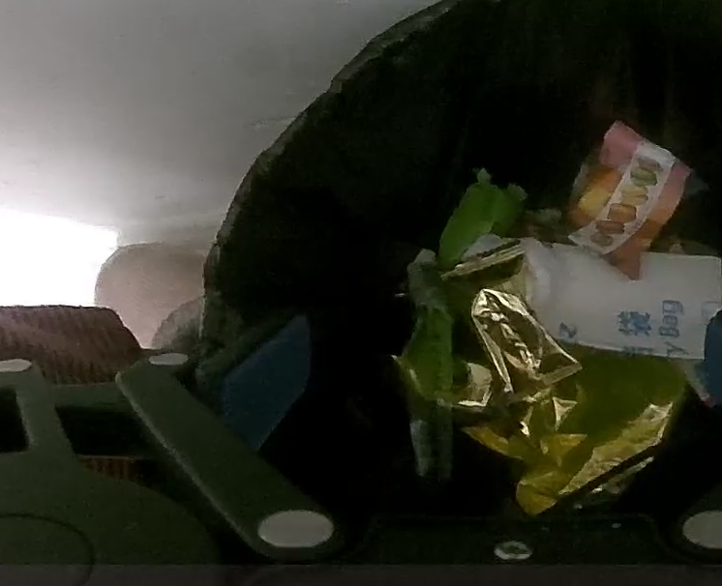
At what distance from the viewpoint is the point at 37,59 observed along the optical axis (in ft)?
0.852

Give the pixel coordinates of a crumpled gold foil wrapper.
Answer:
(518,359)

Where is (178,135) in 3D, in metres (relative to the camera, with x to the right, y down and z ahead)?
(-0.092, -0.074, 0.346)

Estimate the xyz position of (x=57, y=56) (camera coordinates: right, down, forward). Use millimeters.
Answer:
(-123, -85, 258)

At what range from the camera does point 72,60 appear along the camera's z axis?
26.3cm

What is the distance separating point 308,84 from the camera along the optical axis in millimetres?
301

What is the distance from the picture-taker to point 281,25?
251mm

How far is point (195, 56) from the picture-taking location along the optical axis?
0.270m

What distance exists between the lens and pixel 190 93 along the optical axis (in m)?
0.302

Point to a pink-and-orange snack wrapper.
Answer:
(629,204)

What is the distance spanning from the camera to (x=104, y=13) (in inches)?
9.15

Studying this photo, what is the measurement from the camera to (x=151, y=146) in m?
0.355

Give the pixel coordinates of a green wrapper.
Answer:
(474, 214)
